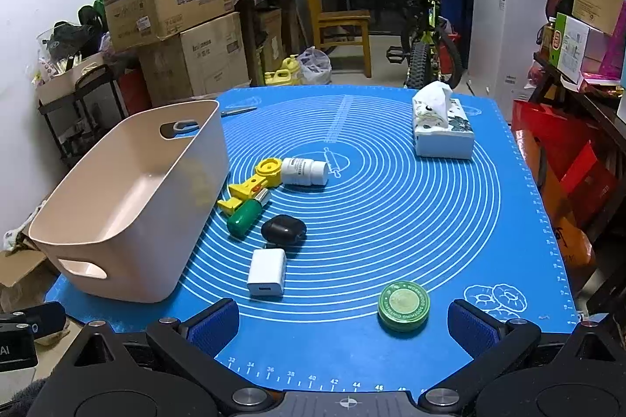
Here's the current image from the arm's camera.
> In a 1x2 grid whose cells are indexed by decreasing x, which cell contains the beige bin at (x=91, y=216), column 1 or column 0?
column 1
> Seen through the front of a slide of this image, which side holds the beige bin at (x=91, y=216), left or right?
left
